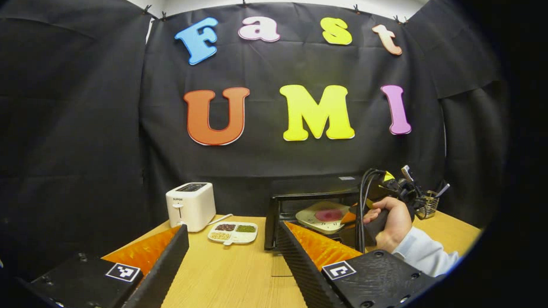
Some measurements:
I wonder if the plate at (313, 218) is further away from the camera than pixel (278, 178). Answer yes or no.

no

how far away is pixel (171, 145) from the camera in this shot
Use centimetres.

Its depth is about 76.8 centimetres.

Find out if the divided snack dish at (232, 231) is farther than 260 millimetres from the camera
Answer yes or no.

yes

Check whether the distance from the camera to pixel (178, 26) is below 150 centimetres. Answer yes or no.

yes

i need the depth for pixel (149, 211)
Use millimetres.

Close to 747 millimetres.

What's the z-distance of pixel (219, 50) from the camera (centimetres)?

Approximately 80.6 centimetres.

